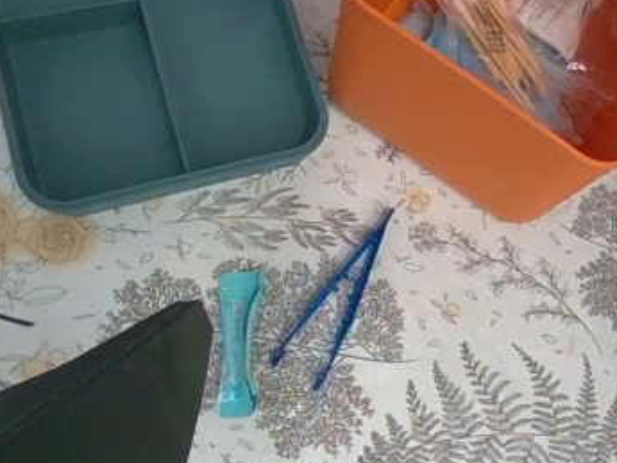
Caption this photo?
Tweezers and a slim packet lie on a botanical-patterned cloth near two open containers.
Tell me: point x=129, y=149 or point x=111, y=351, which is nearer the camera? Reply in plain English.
Point x=111, y=351 is nearer the lens.
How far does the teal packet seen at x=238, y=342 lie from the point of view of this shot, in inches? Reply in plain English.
16.1 inches.
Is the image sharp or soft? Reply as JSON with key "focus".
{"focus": "soft"}
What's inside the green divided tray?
Nothing; the green divided tray is empty.
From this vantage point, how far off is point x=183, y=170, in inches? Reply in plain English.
It's roughly 16.9 inches from the lens.
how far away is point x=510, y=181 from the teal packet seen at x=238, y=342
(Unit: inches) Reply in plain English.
The distance is about 6.4 inches.
